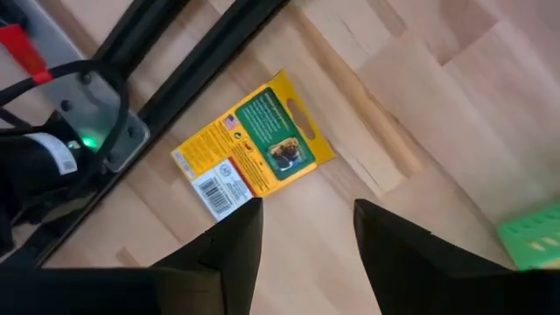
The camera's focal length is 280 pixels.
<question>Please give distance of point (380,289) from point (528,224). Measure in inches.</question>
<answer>7.6 in</answer>
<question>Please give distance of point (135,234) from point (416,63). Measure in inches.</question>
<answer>11.0 in</answer>
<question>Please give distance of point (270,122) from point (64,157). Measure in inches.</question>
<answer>6.2 in</answer>
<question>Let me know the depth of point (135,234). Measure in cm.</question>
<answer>26.6 cm</answer>
